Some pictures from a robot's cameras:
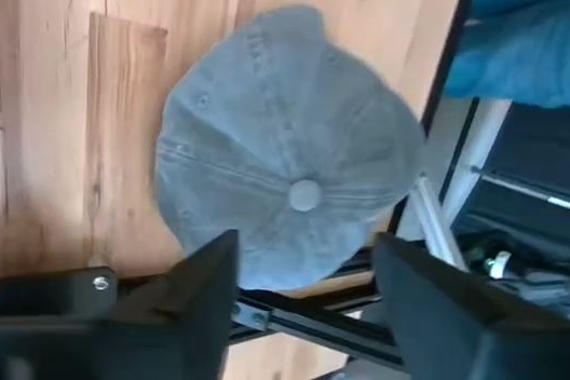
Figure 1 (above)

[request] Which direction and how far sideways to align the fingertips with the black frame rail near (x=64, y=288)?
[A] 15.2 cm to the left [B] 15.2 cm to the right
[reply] A
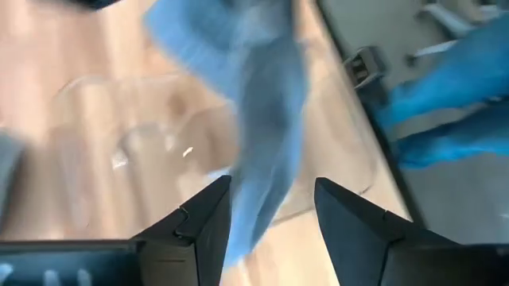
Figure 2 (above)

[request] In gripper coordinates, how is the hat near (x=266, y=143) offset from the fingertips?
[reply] 0.4 cm to the left / 0.2 cm up / 5.4 cm forward.
